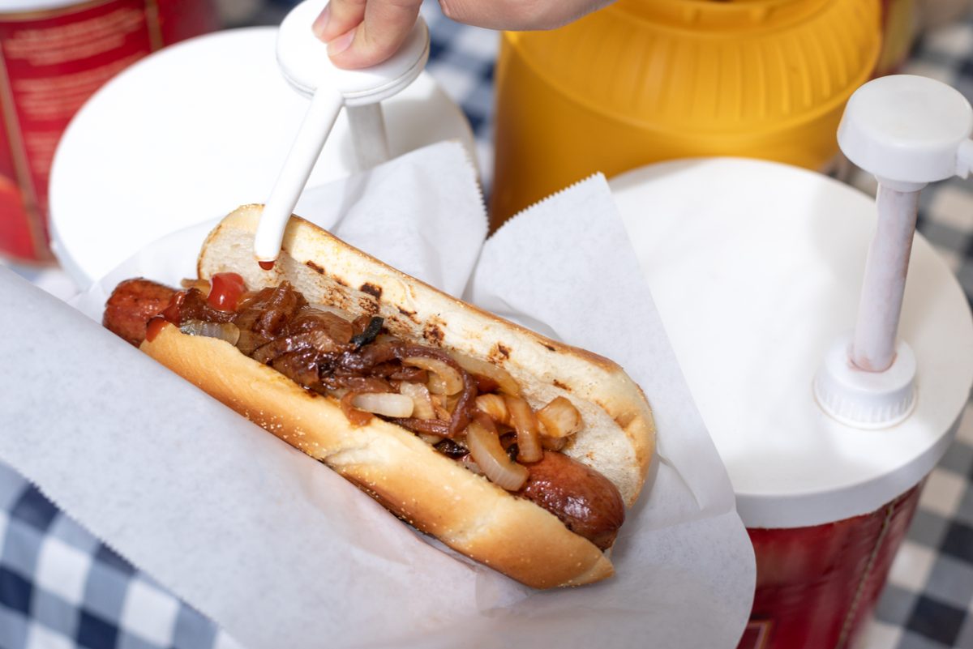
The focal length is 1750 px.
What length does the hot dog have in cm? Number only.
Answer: 16.6
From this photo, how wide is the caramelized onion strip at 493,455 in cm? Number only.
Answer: 0.9
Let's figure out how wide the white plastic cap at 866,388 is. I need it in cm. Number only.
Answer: 3.1
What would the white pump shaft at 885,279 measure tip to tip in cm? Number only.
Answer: 5.3
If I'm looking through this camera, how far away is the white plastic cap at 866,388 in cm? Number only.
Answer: 53.7
